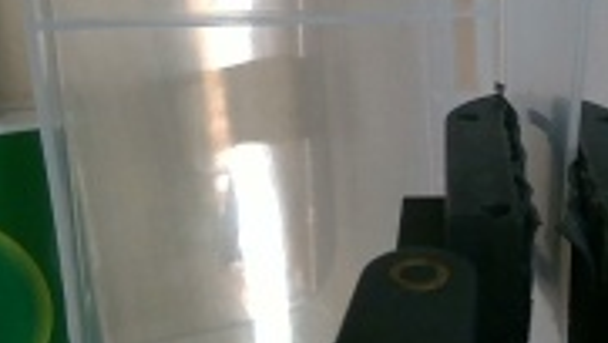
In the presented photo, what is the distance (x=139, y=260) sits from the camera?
0.259 meters

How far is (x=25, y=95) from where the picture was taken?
0.261 meters

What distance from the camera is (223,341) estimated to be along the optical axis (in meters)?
0.265

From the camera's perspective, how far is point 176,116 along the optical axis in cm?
25.8

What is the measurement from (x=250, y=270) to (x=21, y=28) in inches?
4.27

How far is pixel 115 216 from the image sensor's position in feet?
0.847

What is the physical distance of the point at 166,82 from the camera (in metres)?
0.257

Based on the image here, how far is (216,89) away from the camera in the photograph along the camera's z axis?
0.257 metres

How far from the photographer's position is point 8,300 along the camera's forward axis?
0.629ft

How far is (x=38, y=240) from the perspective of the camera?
19.1cm

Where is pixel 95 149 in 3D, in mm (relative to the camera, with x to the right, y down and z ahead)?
(-65, -8, 257)

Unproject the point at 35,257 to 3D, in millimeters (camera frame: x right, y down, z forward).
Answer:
(-61, 19, 191)

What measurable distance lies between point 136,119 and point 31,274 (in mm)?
78

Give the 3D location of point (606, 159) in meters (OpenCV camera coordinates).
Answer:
(0.038, -0.001, 0.088)
